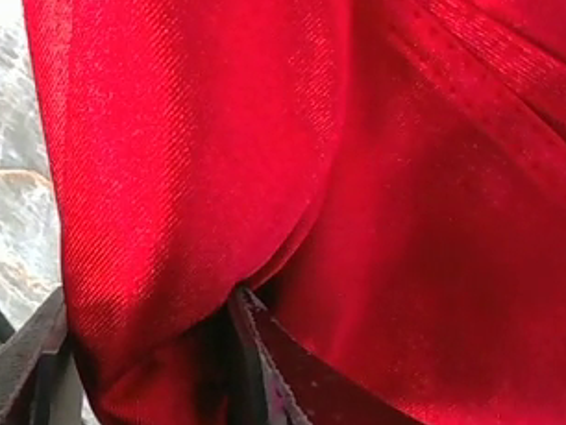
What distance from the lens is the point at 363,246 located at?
14.1 centimetres

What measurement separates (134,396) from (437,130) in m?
0.072

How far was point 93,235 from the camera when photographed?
0.114m

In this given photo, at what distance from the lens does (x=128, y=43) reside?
0.109 m

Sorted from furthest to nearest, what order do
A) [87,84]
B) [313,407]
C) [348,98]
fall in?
1. [348,98]
2. [87,84]
3. [313,407]

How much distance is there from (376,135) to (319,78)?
0.061 ft

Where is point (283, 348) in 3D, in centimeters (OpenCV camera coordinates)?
(0.0, 2.0, 11.0)

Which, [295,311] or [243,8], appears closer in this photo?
[243,8]

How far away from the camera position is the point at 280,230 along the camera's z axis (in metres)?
0.128

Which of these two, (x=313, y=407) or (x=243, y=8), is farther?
(x=243, y=8)

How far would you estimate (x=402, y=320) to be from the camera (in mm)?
145

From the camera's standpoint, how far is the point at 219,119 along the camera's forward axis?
11.5 centimetres

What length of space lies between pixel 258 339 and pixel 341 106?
44 millimetres

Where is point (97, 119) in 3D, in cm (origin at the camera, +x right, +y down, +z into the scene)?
(-2.9, -1.5, 11.1)

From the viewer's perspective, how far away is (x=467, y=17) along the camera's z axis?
0.131 metres

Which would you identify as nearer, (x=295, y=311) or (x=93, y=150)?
(x=93, y=150)

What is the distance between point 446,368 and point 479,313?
0.013 meters

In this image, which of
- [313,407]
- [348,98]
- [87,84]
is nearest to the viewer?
[313,407]

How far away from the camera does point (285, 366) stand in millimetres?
101

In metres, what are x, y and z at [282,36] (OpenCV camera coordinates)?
(0.000, -0.029, 0.120)

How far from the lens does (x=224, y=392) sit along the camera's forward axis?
14.0 cm

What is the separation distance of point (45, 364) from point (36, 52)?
0.058 metres
